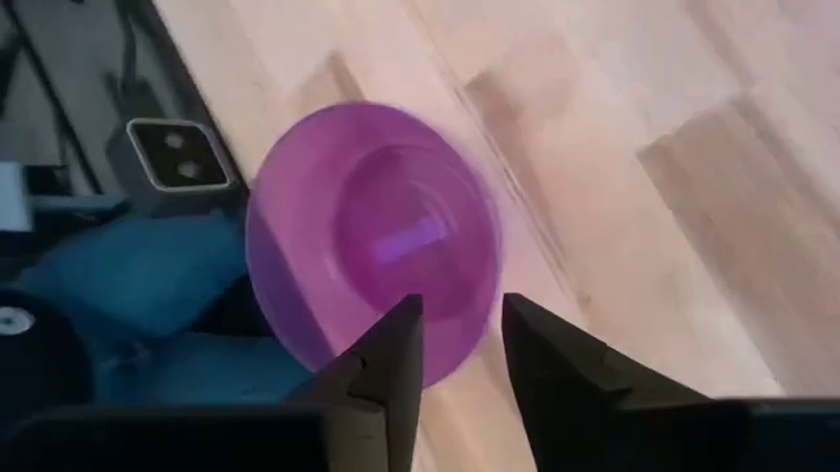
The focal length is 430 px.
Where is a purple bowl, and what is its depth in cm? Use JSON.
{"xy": [374, 228], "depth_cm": 21.4}
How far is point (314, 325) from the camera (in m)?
0.203
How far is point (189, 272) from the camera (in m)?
0.627
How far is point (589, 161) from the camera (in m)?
0.173
